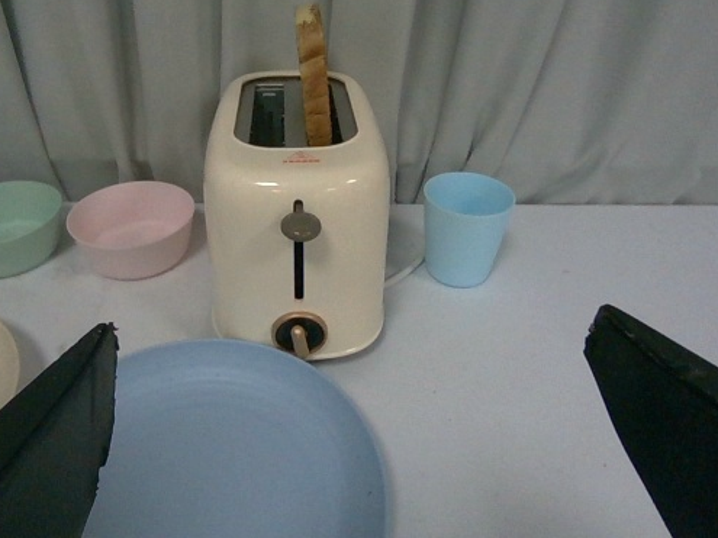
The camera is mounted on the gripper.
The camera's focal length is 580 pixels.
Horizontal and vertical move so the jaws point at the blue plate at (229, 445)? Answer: 42 millimetres to the left, then 253 millimetres down
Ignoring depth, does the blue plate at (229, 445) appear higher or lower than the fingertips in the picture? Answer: lower
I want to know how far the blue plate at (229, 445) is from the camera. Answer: 368 millimetres
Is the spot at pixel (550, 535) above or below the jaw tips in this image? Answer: below
